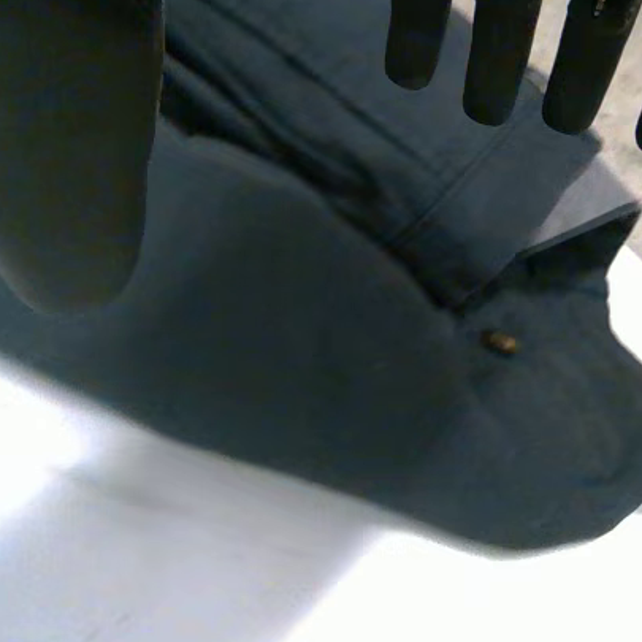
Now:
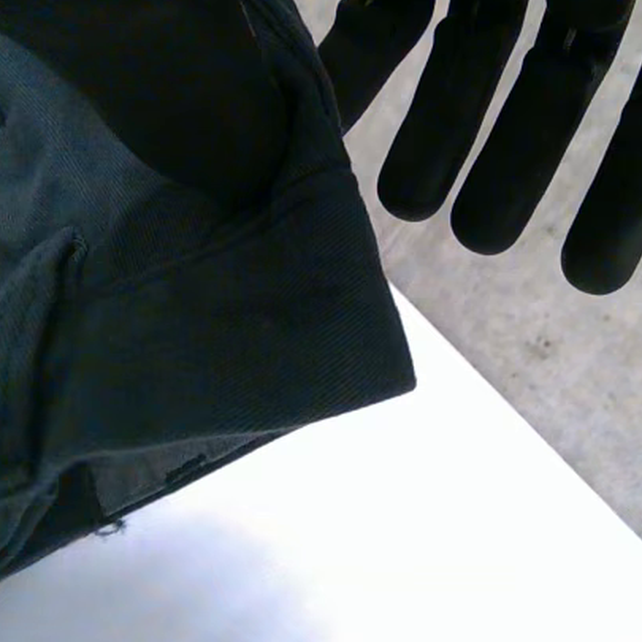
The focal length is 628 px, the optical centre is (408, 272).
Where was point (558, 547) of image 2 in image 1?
out of view
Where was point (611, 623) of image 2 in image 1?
out of view
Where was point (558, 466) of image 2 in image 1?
out of view
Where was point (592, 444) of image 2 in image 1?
out of view
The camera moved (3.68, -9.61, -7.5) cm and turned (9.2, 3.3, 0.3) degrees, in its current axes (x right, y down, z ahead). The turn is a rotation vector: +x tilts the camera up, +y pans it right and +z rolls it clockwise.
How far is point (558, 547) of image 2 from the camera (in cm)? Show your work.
In image 1: out of view, so can't triangulate
Depth ≈ 55.4 cm
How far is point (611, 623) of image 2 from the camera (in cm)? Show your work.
In image 1: out of view, so can't triangulate
Depth ≈ 51.7 cm
